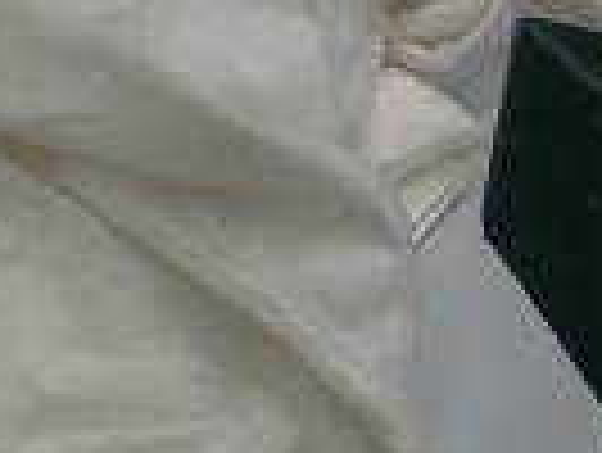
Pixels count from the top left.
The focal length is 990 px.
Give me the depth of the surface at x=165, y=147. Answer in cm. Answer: The camera is 16.8 cm from the surface at x=165, y=147.
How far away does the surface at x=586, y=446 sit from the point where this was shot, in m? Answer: Its depth is about 0.229 m.
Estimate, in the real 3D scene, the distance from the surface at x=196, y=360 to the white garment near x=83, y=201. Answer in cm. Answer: ~3.6 cm
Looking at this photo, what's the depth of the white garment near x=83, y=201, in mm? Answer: It's roughly 178 mm from the lens.
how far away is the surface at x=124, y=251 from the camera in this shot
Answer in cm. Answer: Depth: 18.1 cm.
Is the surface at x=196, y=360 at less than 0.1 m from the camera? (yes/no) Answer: No.
